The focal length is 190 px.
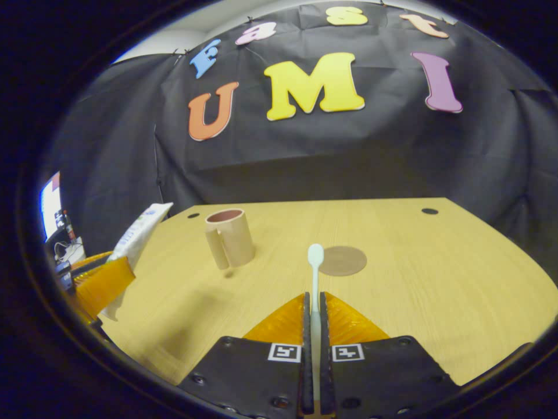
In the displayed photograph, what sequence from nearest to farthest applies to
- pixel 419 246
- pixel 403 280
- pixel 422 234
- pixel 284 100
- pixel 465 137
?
1. pixel 403 280
2. pixel 419 246
3. pixel 422 234
4. pixel 465 137
5. pixel 284 100

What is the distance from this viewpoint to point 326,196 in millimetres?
659

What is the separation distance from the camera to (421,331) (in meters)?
0.114

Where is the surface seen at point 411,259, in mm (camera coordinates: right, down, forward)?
(216, 96, 240)

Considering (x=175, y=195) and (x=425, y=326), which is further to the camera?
(x=175, y=195)

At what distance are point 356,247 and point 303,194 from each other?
401mm

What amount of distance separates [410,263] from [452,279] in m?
0.081

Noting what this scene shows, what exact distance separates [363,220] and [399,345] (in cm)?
41.7

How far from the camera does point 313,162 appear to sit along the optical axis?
0.625 metres

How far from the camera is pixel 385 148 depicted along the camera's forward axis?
0.504 m

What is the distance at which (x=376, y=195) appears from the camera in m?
0.583

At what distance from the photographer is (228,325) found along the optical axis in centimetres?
18.9

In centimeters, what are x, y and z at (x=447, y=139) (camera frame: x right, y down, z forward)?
(53.8, -28.0, 38.1)

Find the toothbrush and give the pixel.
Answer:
[315,273]

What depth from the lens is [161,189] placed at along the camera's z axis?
958 mm

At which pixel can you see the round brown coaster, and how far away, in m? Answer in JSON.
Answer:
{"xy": [342, 260], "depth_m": 0.287}

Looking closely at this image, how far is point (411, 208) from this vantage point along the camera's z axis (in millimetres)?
451

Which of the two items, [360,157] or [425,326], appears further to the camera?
[360,157]

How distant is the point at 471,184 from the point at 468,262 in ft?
1.552
